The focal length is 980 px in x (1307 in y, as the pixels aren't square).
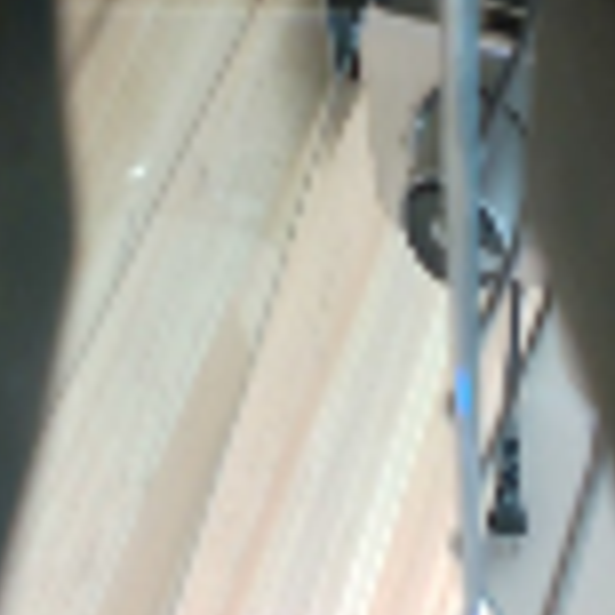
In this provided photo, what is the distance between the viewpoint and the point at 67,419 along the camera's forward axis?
20.9 cm

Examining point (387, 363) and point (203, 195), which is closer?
point (203, 195)

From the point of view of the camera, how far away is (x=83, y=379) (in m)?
0.211

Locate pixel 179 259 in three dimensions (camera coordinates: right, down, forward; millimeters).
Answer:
(-31, -9, 240)

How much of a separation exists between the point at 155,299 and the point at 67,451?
3.6cm

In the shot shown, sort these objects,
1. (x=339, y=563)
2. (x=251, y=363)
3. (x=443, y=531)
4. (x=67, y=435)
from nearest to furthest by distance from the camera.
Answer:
1. (x=67, y=435)
2. (x=251, y=363)
3. (x=339, y=563)
4. (x=443, y=531)

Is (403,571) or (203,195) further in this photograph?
(403,571)

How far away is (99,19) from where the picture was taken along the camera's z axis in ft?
0.628

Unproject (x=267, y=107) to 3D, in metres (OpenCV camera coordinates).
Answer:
(-0.011, -0.041, 0.266)

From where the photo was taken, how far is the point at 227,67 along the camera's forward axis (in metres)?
0.243

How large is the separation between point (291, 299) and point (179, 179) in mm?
85

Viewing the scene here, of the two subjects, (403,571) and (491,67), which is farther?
(403,571)

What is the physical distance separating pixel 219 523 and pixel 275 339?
0.149 ft

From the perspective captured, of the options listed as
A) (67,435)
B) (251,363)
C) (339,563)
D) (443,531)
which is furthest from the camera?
(443,531)

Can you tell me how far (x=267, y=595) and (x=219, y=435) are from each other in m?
0.076

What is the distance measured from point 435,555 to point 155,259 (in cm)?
36.6

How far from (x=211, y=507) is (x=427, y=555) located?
281 mm

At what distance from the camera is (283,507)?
34.0 cm

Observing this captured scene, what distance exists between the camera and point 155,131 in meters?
0.218

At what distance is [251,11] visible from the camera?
24.8 centimetres

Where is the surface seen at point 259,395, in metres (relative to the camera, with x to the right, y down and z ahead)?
(-0.015, 0.020, 0.304)

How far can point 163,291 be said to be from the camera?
0.236 meters

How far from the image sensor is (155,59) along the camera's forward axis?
213 mm
